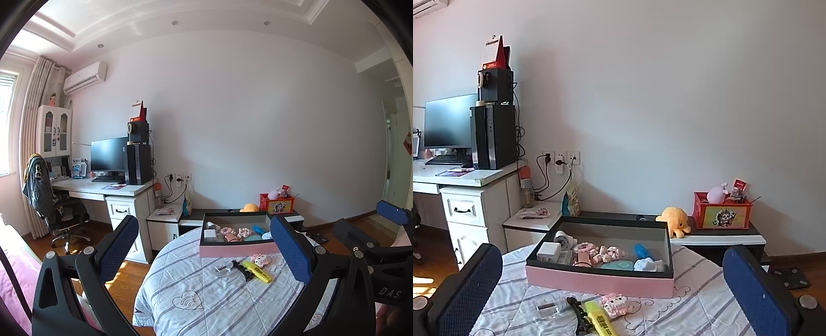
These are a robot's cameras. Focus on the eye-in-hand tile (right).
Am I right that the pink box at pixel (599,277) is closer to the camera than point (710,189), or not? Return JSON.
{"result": true}

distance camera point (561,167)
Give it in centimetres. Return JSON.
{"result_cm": 165.9}

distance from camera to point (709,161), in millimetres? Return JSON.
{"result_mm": 1581}

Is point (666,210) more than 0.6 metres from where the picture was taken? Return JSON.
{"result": true}

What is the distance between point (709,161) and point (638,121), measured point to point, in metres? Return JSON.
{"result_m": 0.501}

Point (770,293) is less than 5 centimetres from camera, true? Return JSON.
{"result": false}

